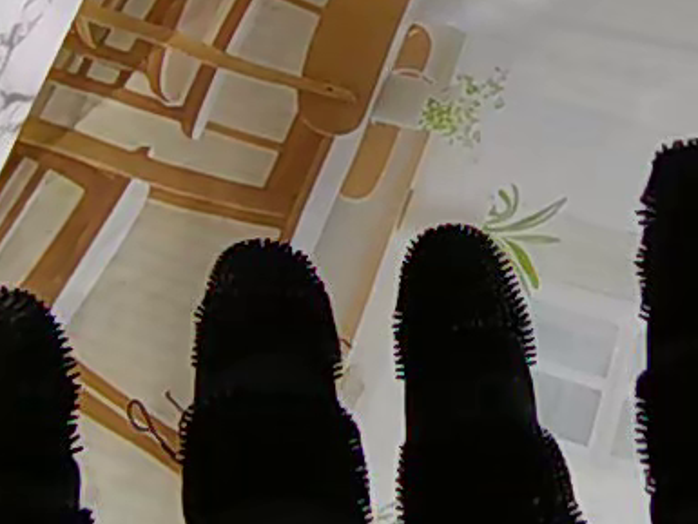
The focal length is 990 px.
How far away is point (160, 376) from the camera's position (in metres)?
0.667

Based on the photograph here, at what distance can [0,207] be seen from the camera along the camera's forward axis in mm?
672

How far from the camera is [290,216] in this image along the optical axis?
69.8cm

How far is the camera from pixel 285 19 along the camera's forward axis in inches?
29.15

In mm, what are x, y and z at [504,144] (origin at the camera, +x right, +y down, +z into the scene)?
(112, -84, 698)

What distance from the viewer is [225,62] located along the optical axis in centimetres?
72.7

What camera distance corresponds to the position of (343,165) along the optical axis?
70.7 centimetres

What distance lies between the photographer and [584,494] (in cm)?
62.0

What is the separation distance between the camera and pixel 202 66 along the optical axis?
72.4 centimetres

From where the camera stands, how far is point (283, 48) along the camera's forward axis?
0.734 metres

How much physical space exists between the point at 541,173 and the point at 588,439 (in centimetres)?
18.3

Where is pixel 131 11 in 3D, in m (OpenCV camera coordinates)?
(-0.152, -0.180, 0.724)

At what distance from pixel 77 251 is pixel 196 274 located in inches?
2.98

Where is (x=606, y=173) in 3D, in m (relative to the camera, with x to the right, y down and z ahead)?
(0.181, -0.062, 0.679)
